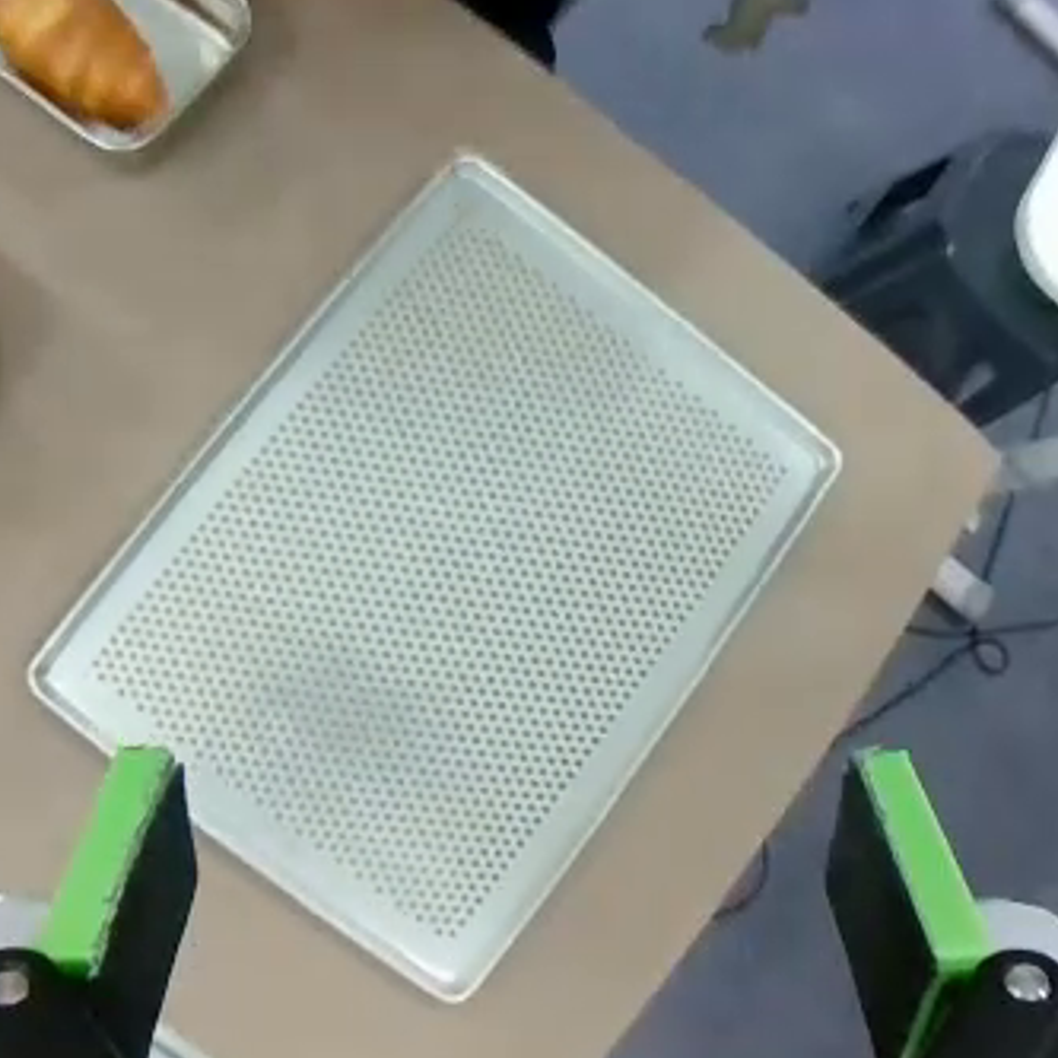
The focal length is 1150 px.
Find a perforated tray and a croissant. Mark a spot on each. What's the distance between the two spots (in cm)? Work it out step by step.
Perforated tray: pixel (436, 583), depth ≈ 64.9 cm
Croissant: pixel (65, 36), depth ≈ 60.9 cm
Gap across the image ≈ 38.6 cm
Depth gap = 64.9 - 60.9 = 4.0 cm
Total distance = √(gap across the image² + depth gap²) = √(38.6² + 4.0²) = 38.8 cm
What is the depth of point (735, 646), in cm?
67.5
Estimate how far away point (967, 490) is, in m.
0.721
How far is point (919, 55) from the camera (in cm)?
182.7
